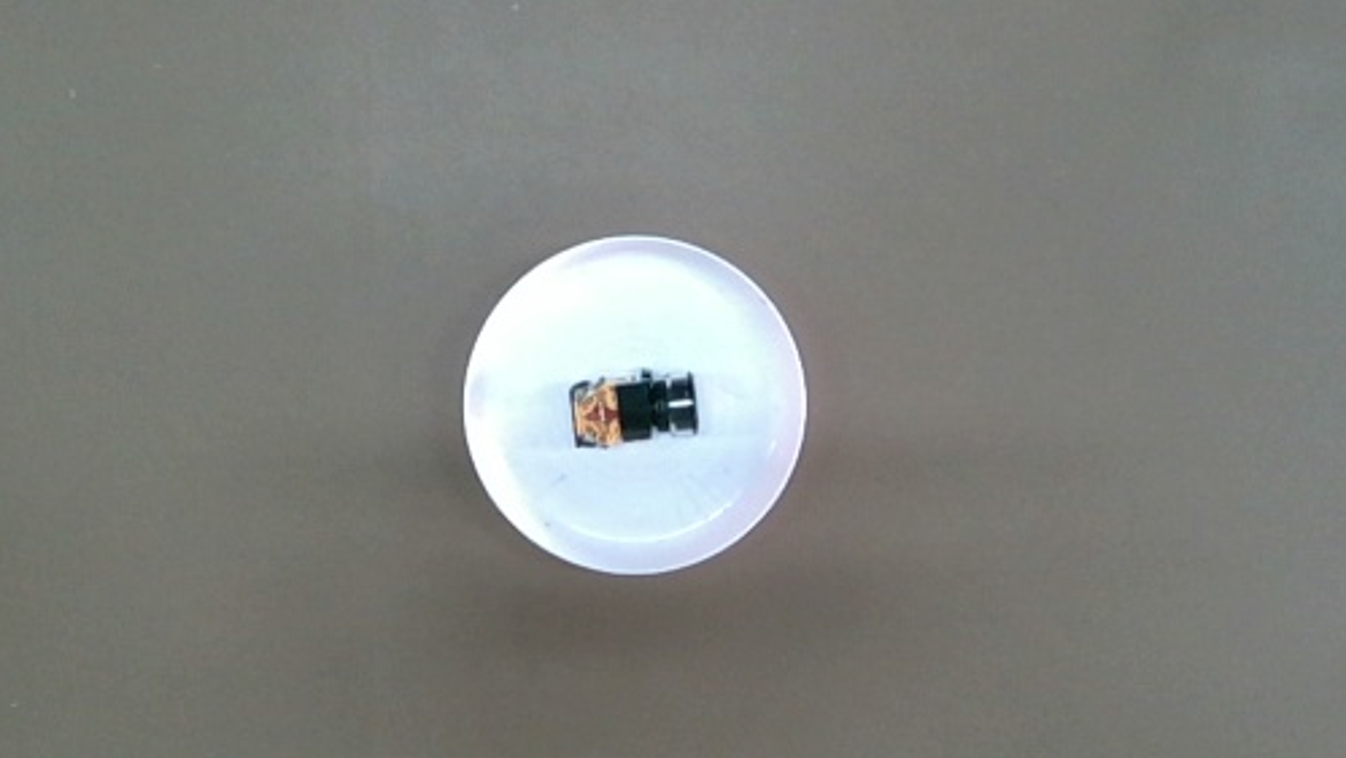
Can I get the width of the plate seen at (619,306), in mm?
185
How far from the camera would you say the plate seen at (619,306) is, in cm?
57.1
